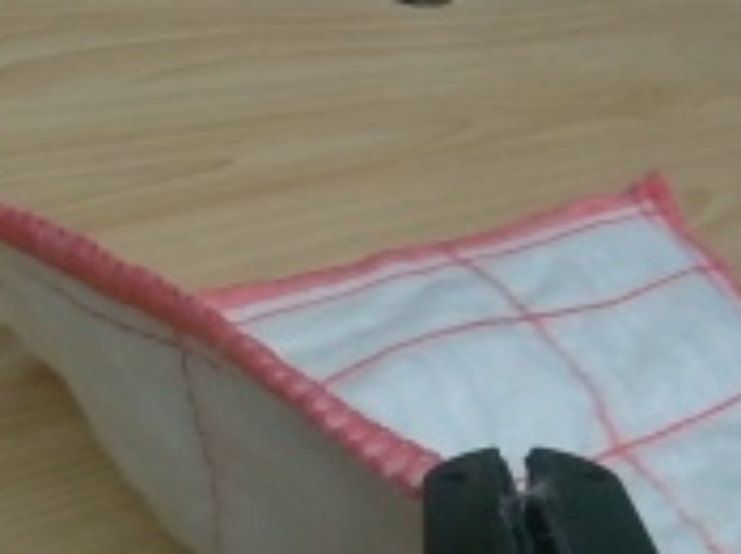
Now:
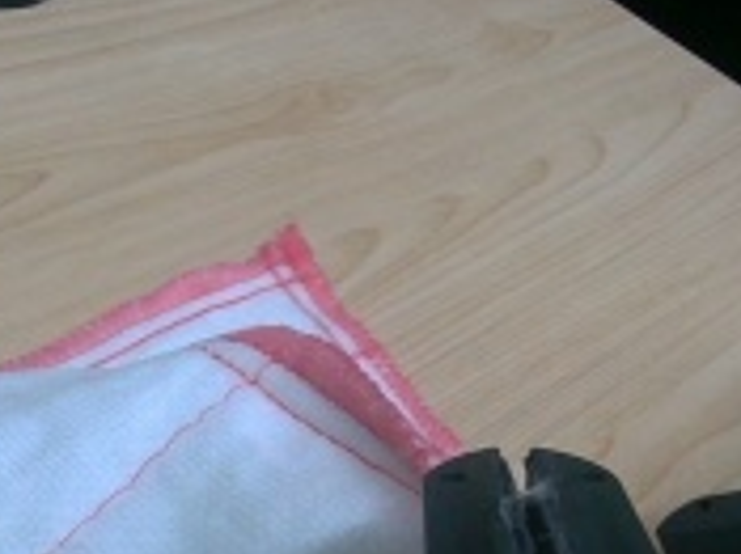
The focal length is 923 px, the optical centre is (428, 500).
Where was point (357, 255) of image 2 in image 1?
[697, 205]
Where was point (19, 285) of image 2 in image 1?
[468, 188]
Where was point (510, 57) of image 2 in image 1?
out of view
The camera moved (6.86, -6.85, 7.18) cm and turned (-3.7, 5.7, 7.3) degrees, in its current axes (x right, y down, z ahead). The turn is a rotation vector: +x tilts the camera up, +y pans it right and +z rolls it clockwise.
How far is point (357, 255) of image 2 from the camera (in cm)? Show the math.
Same point in image 1: (697, 205)
Lens distortion: small
Corrected for the turn = (697, 205) rotated by (3.7, -5.7, -7.3) degrees = (562, 119)
Parallax in x = 562 - 357 = 205 px
Pixels from centre = 562 - 428 = 134 px
Depth = (focal length * move right - pixels from centre * move ahead) / parallax = (923 * 6.86 - 134 * 7.18) / 205 = (6331.78 - 962.12) / 205 = 5369.66 / 205 = 26.2 cm
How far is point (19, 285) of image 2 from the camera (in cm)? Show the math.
Same point in image 1: (468, 188)
Lens distortion: small
Corrected for the turn = (468, 188) rotated by (3.7, -5.7, -7.3) degrees = (331, 122)
Parallax in x = 331 - 19 = 312 px
Pixels from centre = 331 - 428 = -97 px
Depth = (focal length * move right - pixels from centre * move ahead) / parallax = (923 * 6.86 - (-97) * 7.18) / 312 = (6331.78 - (-696.46)) / 312 = 7028.24 / 312 = 22.5 cm
